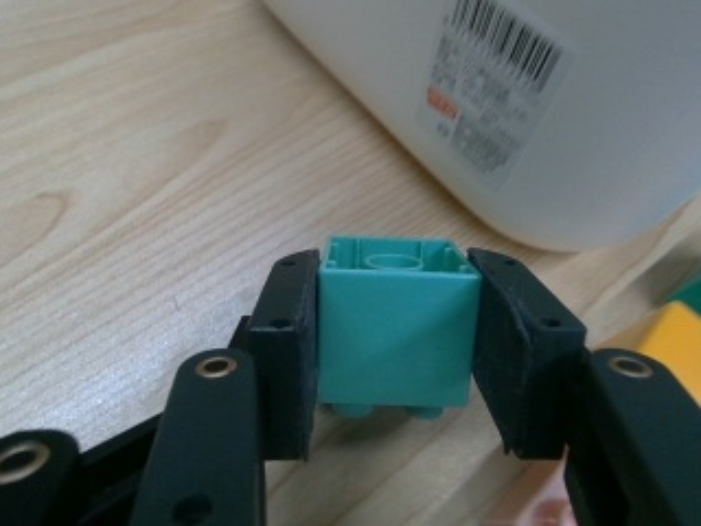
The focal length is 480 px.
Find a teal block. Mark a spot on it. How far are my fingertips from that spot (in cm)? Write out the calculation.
Where the fingertips would meet: pixel (387, 295), depth ≈ 11.4 cm
Teal block: pixel (395, 283), depth ≈ 8.8 cm
Forward = object depth - fingertip depth = 8.8 - 11.4 = -2.6 cm
Right of the fingertips ≈ -0.1 cm
Down from the fingertips ≈ -0.4 cm
Total distance = sqrt(forward^2 + right^2 + down^2) = sqrt((-2.6)^2 + (-0.1)^2 + (-0.4)^2) = 2.6 cm
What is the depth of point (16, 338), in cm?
11.2
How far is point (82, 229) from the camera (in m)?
0.13
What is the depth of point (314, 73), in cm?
16.4
